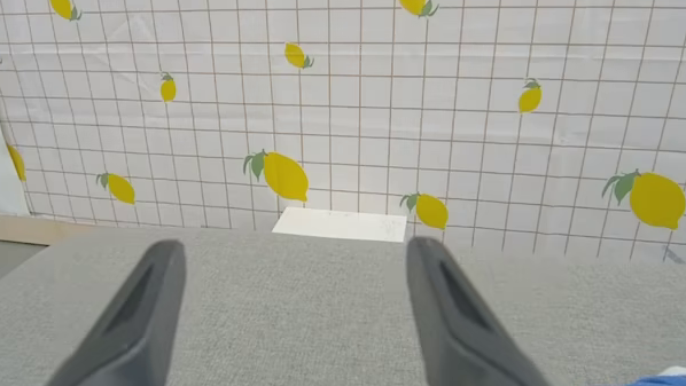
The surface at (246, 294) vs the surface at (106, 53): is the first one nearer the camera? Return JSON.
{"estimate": true}

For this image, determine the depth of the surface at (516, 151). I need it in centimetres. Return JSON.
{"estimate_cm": 92.8}

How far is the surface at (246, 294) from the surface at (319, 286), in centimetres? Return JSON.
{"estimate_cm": 5.3}

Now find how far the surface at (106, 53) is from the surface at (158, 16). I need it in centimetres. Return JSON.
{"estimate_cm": 12.8}

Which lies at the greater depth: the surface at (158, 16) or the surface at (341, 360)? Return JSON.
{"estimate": "surface at (158, 16)"}

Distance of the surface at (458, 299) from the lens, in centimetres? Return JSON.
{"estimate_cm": 10.3}

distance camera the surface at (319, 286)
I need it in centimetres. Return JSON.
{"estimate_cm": 40.1}

